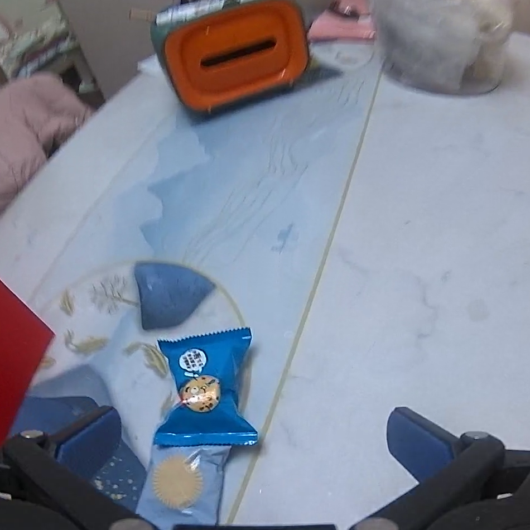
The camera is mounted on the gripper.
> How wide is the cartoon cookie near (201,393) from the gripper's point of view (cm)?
2.6
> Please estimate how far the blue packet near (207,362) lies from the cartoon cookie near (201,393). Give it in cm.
2.4
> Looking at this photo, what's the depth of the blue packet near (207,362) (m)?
0.274
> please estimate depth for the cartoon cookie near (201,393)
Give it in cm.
25.7
